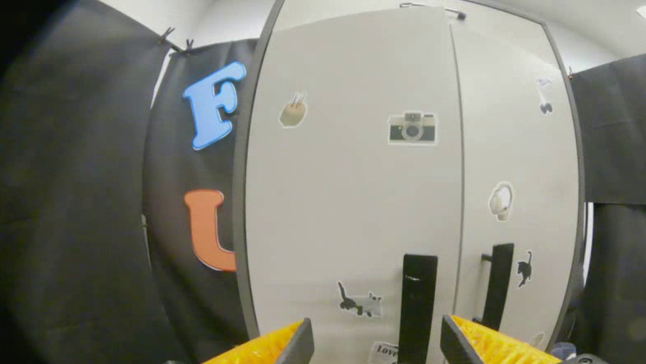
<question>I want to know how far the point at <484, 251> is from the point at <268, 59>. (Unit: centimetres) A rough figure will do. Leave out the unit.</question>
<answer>41</answer>
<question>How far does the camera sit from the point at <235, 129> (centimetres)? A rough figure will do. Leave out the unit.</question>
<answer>90</answer>
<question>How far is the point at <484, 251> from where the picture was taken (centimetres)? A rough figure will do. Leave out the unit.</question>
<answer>26</answer>
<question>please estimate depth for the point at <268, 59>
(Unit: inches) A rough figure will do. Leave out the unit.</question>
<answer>13</answer>
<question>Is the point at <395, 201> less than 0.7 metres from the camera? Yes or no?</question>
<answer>Yes</answer>
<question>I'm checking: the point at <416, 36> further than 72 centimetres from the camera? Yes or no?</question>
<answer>No</answer>
